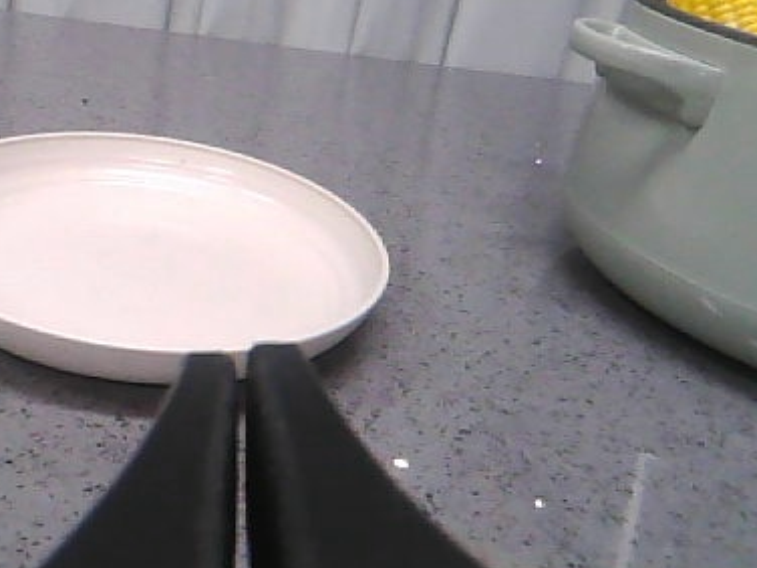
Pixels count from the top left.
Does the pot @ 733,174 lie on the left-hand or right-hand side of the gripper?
Right.
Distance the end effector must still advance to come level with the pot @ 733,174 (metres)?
About 0.25 m.
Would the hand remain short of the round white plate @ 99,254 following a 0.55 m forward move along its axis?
No.
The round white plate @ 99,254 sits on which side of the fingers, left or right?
Left.
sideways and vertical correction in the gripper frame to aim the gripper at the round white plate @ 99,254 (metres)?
0.05 m left and 0.12 m down.
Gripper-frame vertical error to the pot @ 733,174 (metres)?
0.07 m down.
